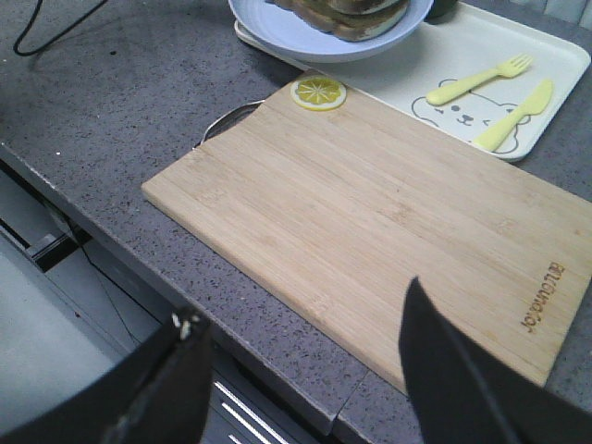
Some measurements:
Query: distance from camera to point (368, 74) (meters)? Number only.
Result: 0.530
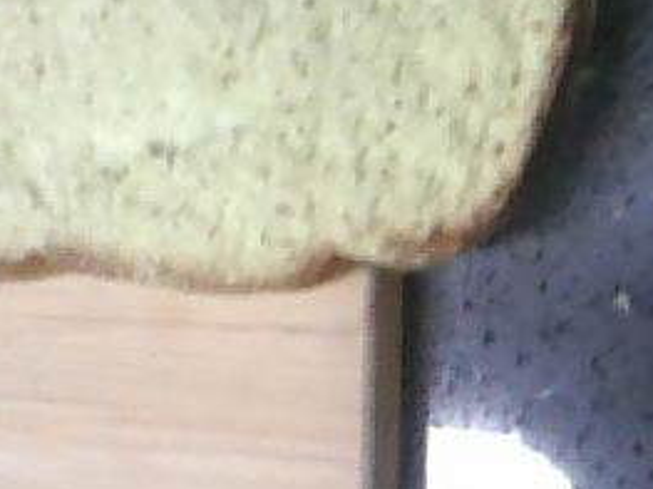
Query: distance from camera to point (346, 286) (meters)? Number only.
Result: 0.223
